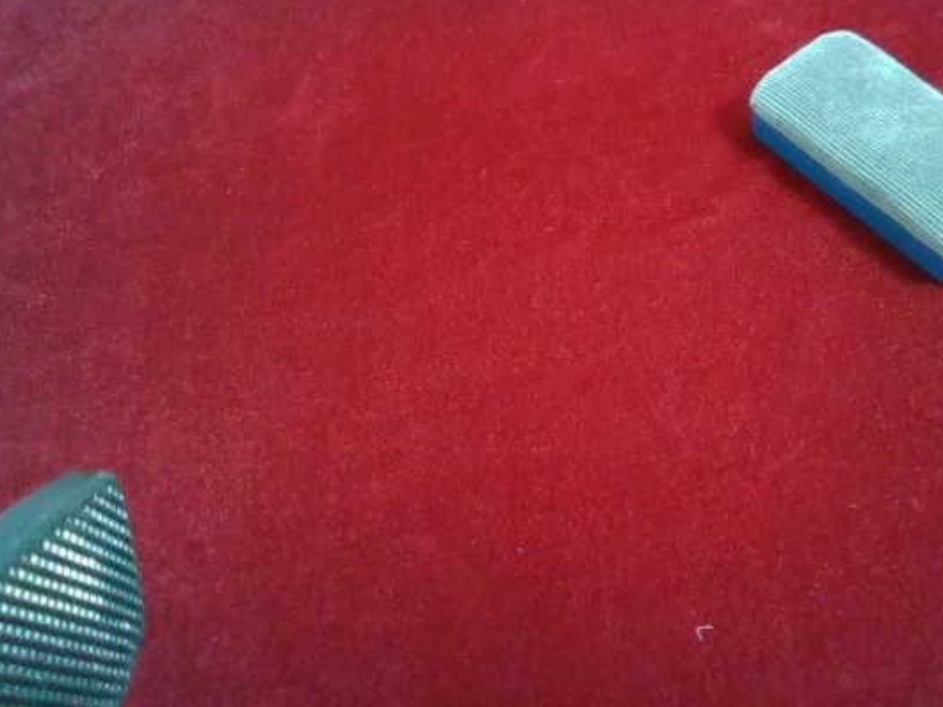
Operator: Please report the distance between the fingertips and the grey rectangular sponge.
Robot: about 12.7 inches
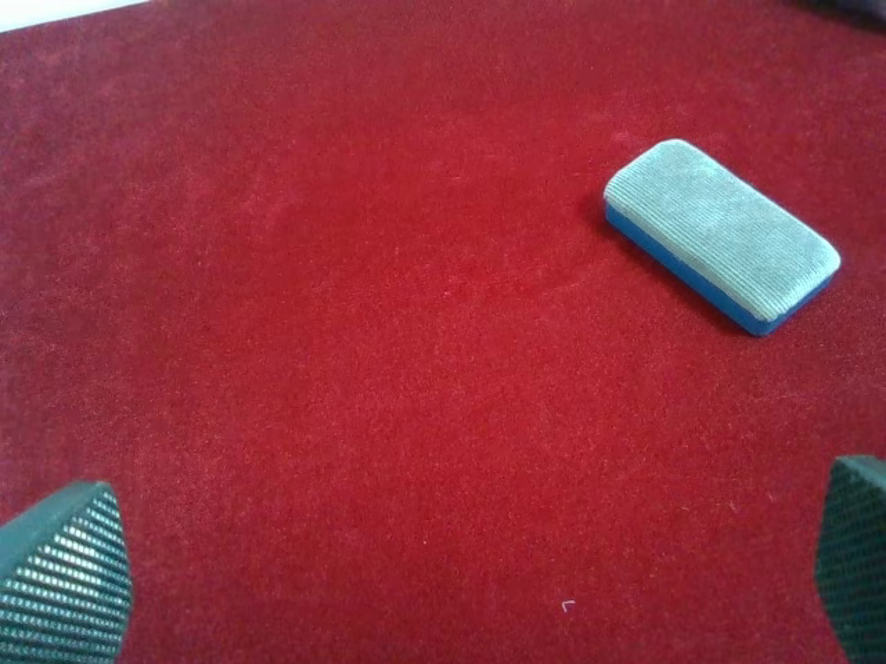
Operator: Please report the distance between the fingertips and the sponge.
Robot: about 12.8 inches
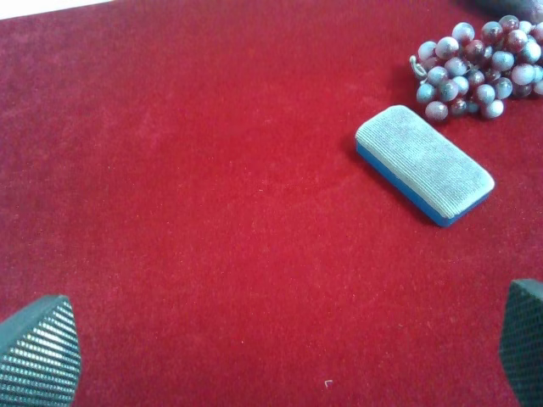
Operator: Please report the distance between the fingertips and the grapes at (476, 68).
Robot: about 16.0 inches
